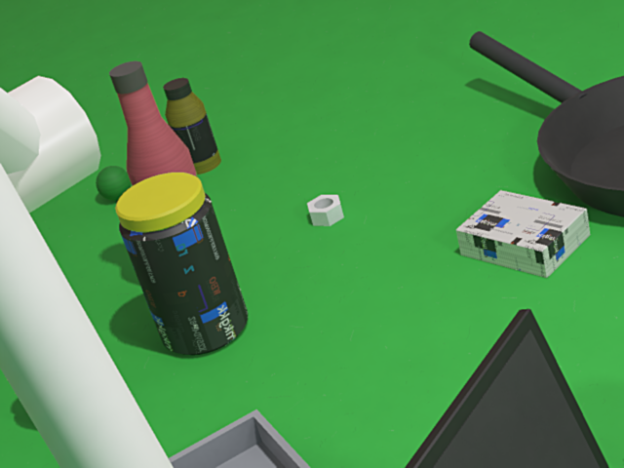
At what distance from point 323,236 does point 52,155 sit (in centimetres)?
62.2

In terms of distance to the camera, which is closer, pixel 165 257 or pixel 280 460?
pixel 280 460

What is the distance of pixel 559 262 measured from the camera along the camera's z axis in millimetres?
1013

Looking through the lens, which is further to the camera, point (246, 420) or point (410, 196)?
point (410, 196)

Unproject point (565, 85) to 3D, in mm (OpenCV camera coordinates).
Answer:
(262, -153, 1196)

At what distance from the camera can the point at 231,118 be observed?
4.743 feet

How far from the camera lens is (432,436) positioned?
59.3 cm

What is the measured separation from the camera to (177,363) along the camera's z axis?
1.03 meters

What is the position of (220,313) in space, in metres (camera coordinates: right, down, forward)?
(-0.080, 0.069, 1.013)

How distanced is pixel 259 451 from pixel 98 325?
0.28 meters

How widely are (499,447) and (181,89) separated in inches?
29.96

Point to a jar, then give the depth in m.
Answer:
(181, 263), 0.976 m

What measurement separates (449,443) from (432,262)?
47.9 centimetres

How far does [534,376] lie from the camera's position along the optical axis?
656 mm

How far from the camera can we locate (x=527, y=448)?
25.32 inches

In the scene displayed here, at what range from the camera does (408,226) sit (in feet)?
3.71

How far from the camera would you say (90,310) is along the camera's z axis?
3.741 feet

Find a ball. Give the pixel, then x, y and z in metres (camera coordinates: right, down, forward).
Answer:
(112, 182), at (-0.224, -0.058, 1.304)

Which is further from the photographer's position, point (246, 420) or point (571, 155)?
point (571, 155)
